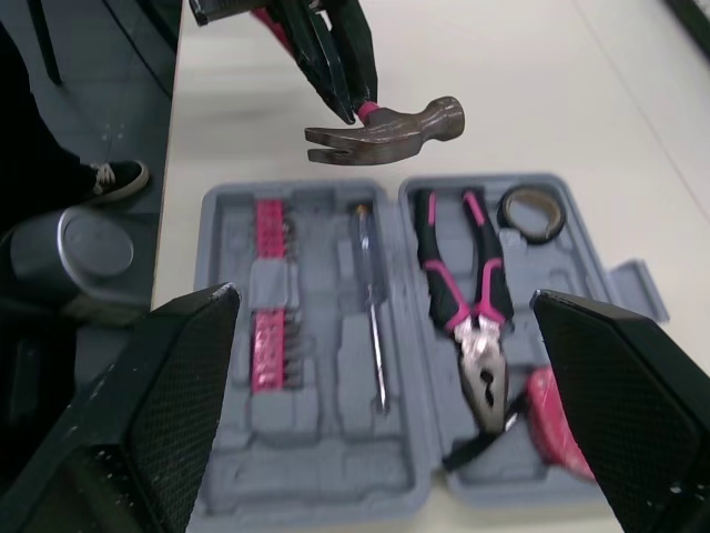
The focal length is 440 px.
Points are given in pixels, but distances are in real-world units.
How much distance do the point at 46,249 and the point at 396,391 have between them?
0.916 ft

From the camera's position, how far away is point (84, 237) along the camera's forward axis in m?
0.34

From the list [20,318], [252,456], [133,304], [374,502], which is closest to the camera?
[374,502]

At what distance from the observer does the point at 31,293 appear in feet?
1.05

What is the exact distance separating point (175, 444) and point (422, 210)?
23.8cm

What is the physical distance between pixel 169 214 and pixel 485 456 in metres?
0.25

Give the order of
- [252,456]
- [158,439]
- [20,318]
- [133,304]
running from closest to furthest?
[158,439] < [252,456] < [20,318] < [133,304]

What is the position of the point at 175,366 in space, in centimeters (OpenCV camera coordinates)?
(-2.8, 1.5, 6.6)

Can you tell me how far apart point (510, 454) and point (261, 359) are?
141 mm

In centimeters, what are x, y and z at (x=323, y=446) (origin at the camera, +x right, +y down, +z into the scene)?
(-1.7, 9.1, 22.3)

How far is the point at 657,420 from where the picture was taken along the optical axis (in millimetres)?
62

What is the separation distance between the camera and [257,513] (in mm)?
194

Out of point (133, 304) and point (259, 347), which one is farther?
point (133, 304)

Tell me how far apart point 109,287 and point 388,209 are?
0.769 ft

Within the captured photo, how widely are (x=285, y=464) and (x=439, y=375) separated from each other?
91 millimetres

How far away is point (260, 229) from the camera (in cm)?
26.9

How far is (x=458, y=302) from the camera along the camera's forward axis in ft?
0.82

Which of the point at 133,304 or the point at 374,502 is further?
the point at 133,304

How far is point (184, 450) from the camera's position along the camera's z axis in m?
0.07

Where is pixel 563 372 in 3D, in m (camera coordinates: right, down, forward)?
(0.043, 0.021, 0.090)

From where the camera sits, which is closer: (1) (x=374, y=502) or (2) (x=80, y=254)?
(1) (x=374, y=502)

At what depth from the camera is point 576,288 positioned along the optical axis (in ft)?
0.90

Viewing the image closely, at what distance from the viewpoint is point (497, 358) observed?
23.7cm
